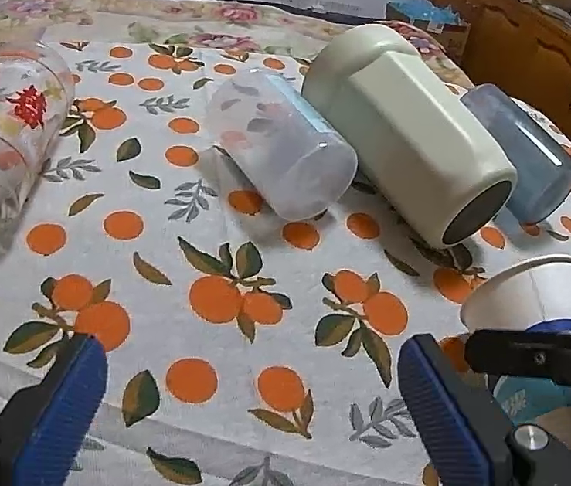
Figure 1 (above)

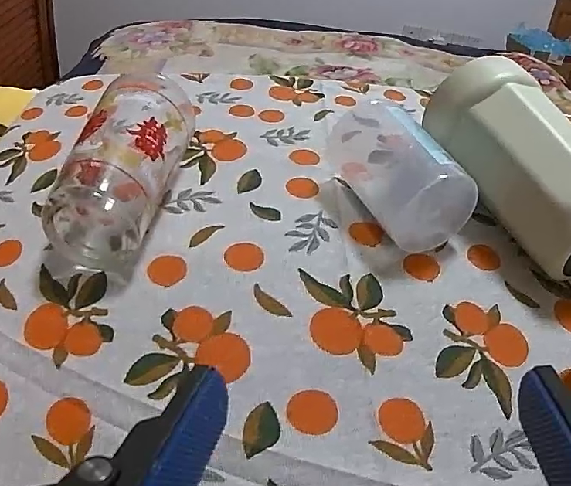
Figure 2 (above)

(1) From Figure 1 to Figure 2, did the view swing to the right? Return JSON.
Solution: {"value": "no"}
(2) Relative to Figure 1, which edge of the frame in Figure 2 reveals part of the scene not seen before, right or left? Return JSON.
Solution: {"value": "left"}
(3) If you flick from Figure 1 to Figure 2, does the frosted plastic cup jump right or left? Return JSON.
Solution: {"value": "right"}
